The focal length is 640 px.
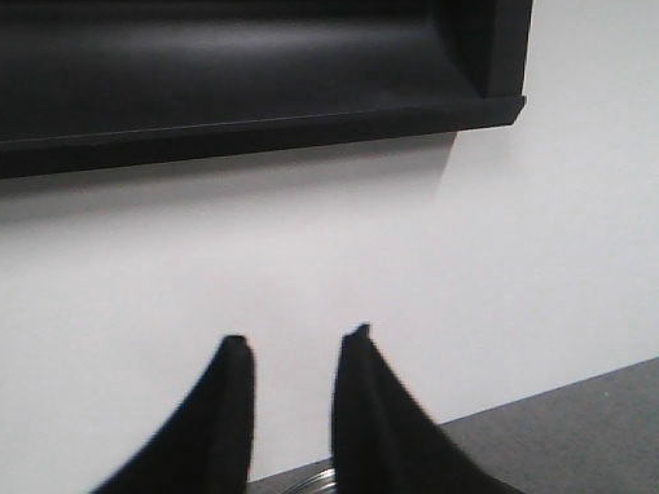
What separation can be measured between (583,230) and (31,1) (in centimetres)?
53.9

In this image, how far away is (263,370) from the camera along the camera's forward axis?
0.542 meters

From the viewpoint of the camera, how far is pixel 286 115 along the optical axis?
0.427 metres

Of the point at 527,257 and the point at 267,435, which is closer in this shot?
the point at 267,435

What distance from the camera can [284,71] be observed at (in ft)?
1.425

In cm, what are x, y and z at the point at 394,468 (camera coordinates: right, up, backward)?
(0.7, -2.6, -7.8)

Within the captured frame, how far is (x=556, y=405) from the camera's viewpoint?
0.678 metres

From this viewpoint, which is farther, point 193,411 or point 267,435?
point 267,435

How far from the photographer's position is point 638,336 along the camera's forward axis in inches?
29.42

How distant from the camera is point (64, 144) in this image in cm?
35.3

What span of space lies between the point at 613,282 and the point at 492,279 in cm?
16.3

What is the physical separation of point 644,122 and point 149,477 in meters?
0.691

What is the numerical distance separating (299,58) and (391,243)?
0.633 ft

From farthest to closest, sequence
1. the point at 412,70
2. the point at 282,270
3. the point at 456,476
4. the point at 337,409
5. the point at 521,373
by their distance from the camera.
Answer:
the point at 521,373 → the point at 282,270 → the point at 412,70 → the point at 337,409 → the point at 456,476

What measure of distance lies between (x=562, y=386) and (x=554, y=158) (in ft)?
0.828

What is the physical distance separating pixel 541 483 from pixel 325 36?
41.6cm

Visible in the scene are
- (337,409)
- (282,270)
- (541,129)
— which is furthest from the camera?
(541,129)

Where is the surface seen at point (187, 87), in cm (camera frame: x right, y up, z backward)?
(-9.2, 10.3, -40.3)

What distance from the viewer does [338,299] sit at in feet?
1.821

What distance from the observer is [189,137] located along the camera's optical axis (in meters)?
0.387

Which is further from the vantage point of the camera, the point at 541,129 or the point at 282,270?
the point at 541,129

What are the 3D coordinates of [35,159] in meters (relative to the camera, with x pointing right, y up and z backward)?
(-0.166, 0.049, -0.353)

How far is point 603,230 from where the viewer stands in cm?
67.5
